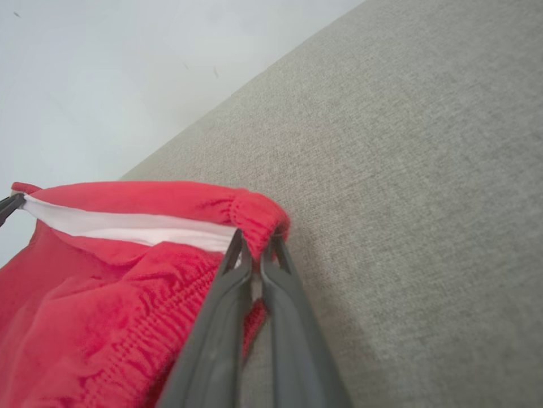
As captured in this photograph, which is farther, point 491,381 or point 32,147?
point 32,147

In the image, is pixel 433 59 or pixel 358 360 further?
pixel 433 59

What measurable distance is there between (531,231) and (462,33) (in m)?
0.122

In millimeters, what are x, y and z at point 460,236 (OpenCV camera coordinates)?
(62, 11, 89)

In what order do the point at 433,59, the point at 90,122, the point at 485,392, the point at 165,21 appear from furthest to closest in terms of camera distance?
the point at 90,122 > the point at 165,21 > the point at 433,59 > the point at 485,392

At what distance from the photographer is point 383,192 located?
11.4 centimetres

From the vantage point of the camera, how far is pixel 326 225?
12.0 centimetres

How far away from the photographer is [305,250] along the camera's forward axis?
11.8cm

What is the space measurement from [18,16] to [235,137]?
48.7 centimetres

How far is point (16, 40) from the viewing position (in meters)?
0.449

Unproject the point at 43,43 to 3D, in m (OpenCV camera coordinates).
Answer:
(-0.378, -0.268, 0.456)

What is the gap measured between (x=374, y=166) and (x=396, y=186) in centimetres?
1.6

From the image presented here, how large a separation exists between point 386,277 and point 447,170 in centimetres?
4.7

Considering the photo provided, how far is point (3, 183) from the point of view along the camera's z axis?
2.074 feet

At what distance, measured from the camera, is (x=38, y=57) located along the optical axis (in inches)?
18.46

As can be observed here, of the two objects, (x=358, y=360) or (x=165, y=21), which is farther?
(x=165, y=21)

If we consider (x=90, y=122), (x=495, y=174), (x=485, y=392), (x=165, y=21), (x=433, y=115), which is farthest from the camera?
(x=90, y=122)

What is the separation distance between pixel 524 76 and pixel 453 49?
1.72 inches

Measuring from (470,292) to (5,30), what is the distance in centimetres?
68.2

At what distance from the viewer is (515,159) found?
0.307 feet

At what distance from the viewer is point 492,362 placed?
67mm

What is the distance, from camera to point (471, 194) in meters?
0.095

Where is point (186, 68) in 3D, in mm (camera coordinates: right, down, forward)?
(-146, -234, 493)
